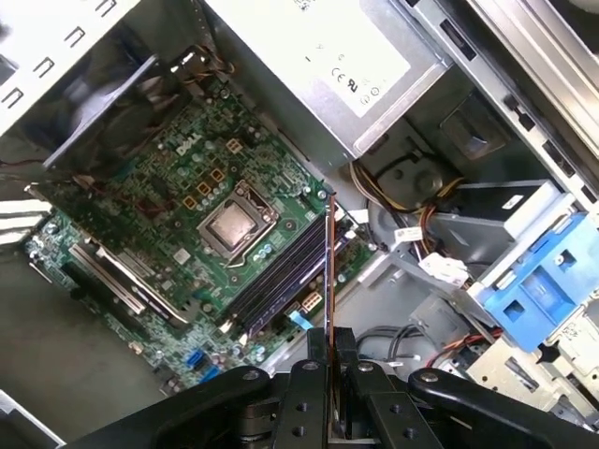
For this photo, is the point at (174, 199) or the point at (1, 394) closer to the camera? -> the point at (1, 394)
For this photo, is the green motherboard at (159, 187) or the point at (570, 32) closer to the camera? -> the point at (570, 32)
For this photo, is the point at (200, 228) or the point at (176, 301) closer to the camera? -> the point at (176, 301)
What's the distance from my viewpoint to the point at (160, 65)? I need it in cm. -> 21.3 cm
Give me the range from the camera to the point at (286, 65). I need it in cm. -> 21.0 cm
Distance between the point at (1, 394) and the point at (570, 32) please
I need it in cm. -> 37.6 cm
